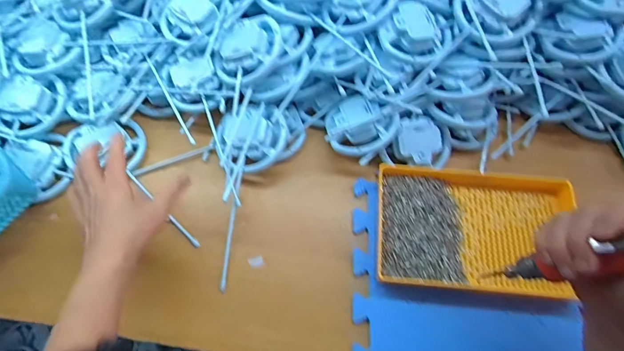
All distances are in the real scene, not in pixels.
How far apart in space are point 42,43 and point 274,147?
1.225 ft

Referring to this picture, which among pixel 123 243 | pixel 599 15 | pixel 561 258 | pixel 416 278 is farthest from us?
pixel 599 15

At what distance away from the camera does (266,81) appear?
493 millimetres

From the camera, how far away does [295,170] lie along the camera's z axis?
0.53m

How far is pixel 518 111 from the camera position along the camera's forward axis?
554mm

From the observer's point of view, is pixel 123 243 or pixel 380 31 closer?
pixel 123 243

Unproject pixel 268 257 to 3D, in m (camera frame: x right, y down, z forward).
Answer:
(-0.057, 0.107, 0.464)

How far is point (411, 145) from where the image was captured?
1.607 ft

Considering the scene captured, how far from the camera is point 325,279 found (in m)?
0.45

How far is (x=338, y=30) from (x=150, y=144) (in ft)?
1.05

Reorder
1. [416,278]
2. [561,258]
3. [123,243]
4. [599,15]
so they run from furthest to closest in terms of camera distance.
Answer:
[599,15] → [416,278] → [123,243] → [561,258]

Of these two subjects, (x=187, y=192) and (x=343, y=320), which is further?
(x=187, y=192)

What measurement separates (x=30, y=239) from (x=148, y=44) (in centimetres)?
31.1

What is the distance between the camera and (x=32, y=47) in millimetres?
514

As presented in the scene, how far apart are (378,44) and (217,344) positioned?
431mm

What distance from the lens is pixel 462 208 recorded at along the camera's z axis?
478 millimetres

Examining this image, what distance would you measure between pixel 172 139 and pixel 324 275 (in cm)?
30.8

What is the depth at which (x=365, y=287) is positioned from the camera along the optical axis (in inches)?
17.33

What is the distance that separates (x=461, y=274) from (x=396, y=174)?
148 millimetres

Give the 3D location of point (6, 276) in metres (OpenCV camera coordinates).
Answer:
(-0.390, 0.129, 0.455)

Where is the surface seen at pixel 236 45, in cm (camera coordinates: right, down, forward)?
(-10.0, -17.0, 46.9)

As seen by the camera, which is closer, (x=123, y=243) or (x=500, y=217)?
(x=123, y=243)

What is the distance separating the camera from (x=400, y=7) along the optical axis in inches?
18.53
